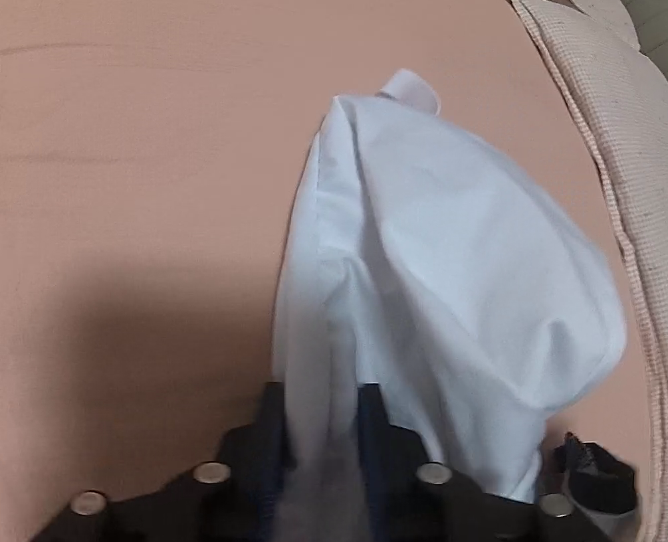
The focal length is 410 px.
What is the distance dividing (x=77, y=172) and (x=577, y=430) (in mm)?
280

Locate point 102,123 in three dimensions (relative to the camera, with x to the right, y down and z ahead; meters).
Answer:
(-0.070, -0.046, 0.105)

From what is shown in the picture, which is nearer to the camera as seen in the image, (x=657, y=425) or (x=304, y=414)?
(x=304, y=414)

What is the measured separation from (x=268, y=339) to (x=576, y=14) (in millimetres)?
498

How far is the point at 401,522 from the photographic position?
0.067m

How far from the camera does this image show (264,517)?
0.067 metres

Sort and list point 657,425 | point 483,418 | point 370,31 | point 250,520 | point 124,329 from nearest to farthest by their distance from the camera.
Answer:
point 250,520 → point 124,329 → point 483,418 → point 370,31 → point 657,425

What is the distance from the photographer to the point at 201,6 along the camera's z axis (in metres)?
0.132

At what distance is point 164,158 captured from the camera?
11.4 cm

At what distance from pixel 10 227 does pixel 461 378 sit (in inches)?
5.53

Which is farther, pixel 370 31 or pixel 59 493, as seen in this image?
pixel 370 31

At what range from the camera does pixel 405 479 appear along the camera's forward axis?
76mm

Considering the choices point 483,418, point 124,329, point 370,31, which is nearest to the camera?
point 124,329

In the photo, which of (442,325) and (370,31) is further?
(370,31)

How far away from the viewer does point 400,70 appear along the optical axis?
0.602ft

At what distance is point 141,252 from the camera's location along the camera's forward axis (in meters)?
0.105

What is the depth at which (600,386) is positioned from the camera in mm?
235

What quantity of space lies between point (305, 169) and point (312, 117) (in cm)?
2.4

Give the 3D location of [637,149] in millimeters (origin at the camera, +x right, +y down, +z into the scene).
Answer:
(291, -120, 304)

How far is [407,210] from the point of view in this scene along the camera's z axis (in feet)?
0.465

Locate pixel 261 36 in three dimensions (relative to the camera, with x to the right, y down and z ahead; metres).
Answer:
(-0.028, -0.094, 0.144)

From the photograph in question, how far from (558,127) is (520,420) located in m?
0.263

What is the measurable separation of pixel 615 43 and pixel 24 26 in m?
0.578
